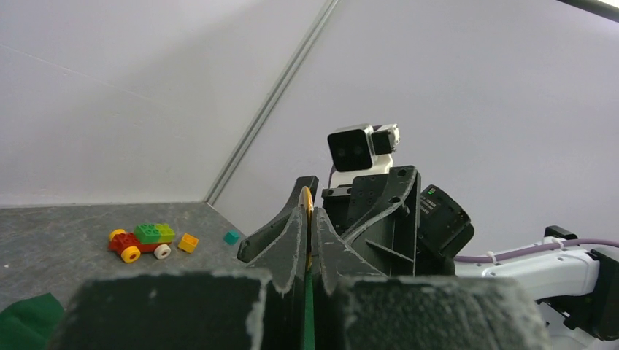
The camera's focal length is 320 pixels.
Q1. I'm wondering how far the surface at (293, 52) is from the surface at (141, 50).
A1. Approximately 459 mm.

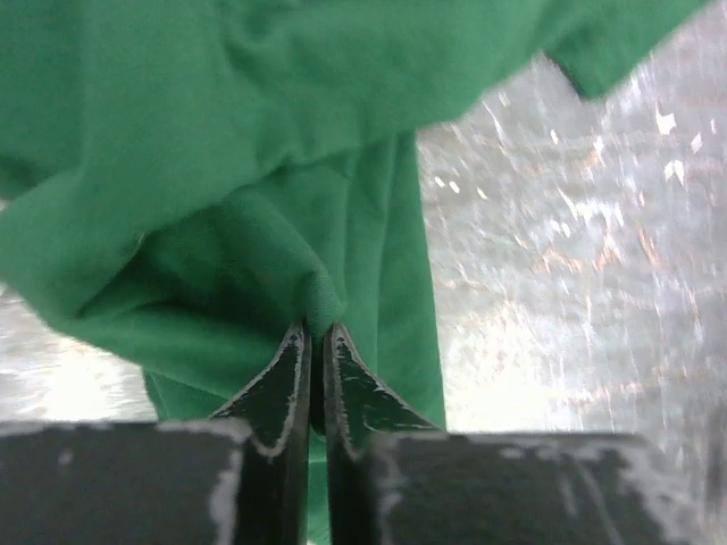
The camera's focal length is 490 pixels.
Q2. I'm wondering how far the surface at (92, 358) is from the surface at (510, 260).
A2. Approximately 177 mm.

